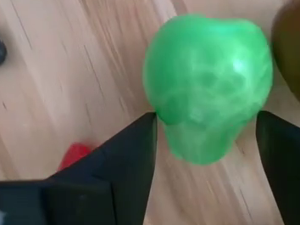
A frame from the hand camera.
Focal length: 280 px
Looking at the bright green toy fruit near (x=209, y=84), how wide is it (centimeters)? 5.0 centimeters
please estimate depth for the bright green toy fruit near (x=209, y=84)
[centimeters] 10.0 centimeters
